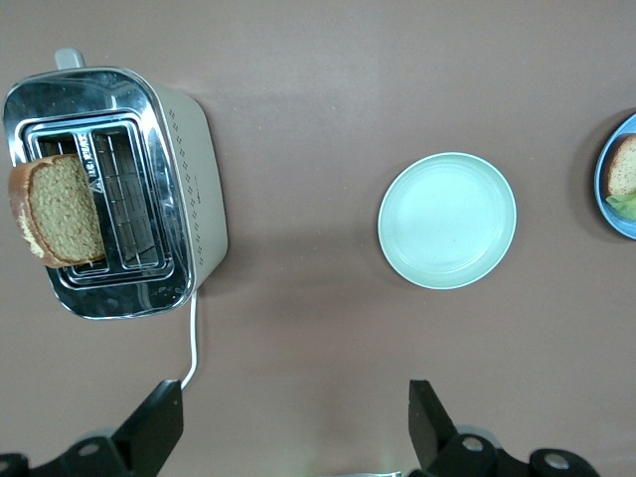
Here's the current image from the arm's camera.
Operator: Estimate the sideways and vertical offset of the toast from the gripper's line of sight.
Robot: 23.5 cm left; 7.6 cm up
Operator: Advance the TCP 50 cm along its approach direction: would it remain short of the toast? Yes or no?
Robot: no
